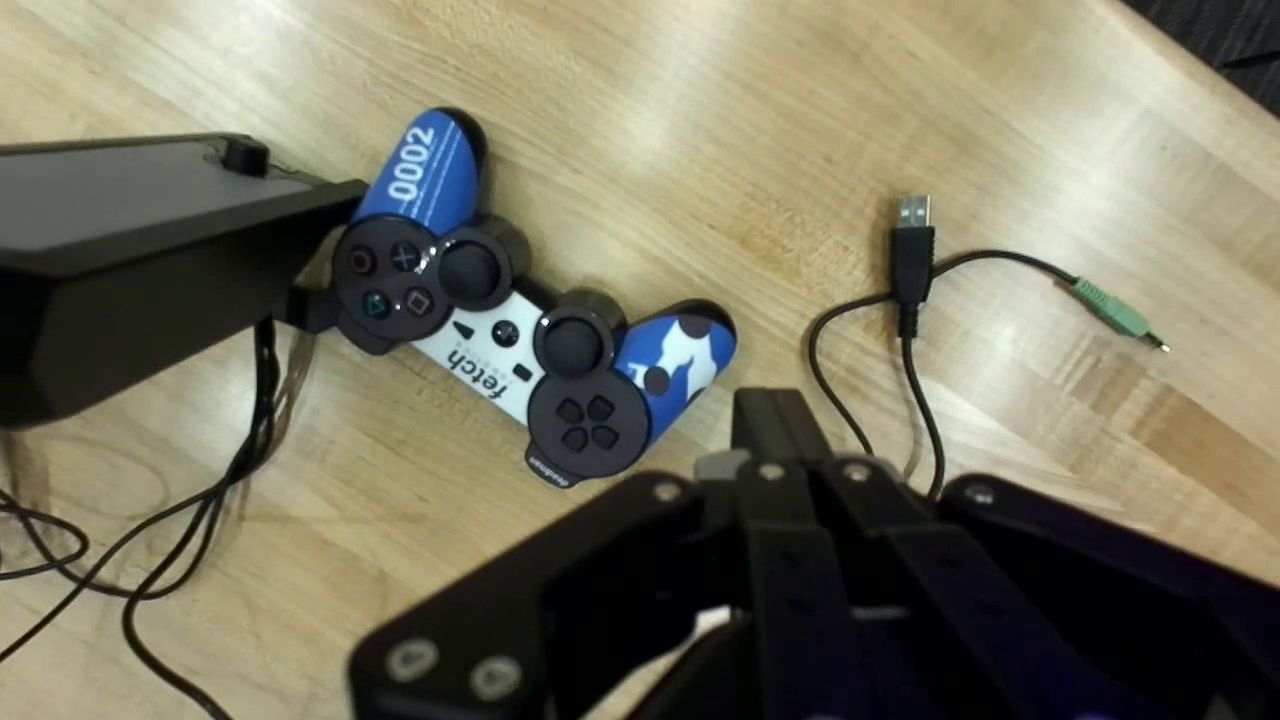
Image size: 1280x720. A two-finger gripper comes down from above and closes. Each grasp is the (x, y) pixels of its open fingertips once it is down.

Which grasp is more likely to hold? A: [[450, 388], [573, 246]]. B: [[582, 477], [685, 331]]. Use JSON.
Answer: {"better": "A", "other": "slips"}

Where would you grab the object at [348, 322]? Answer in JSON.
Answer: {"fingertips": [[463, 396], [571, 247]]}

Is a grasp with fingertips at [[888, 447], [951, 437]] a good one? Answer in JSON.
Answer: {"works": false, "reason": "off_balance"}

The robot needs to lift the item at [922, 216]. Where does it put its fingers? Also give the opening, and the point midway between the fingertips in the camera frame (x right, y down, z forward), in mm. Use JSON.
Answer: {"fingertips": [[869, 347], [939, 339]], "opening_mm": 29, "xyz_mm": [110, -7, 307]}

